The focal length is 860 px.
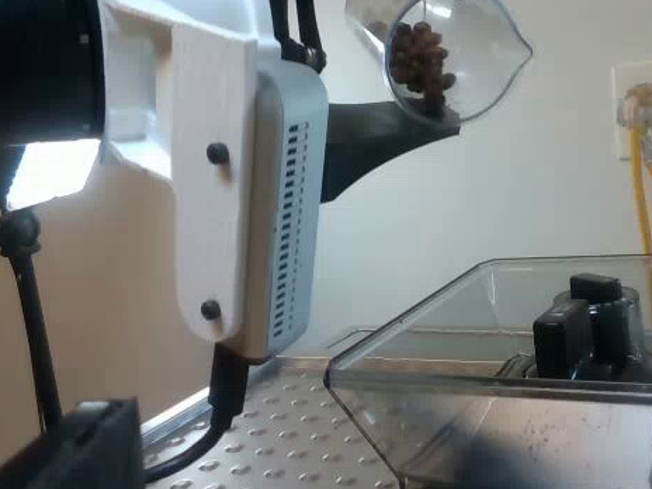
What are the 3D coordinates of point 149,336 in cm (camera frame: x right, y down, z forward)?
(-31.8, 16.7, 158.7)

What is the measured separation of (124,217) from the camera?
1.56 meters

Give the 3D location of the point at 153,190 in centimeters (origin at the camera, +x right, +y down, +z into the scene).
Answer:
(-29.6, -9.4, 151.4)

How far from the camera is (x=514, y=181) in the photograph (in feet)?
3.84

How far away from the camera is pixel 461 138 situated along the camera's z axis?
1.20 m

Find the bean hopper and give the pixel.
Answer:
(558, 304)

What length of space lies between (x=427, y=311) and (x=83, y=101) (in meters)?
0.17

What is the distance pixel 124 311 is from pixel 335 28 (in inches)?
26.40

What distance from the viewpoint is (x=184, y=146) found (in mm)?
237

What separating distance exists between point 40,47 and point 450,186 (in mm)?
995

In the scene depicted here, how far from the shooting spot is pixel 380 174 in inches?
50.42

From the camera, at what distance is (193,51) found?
0.744 feet

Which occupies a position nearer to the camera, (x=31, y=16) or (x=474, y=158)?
(x=31, y=16)

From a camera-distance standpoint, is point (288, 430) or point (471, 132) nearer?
point (288, 430)

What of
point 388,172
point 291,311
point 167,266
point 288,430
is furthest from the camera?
point 167,266

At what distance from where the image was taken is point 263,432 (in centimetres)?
44.3

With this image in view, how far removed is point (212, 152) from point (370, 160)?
0.341ft

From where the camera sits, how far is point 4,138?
0.913 ft
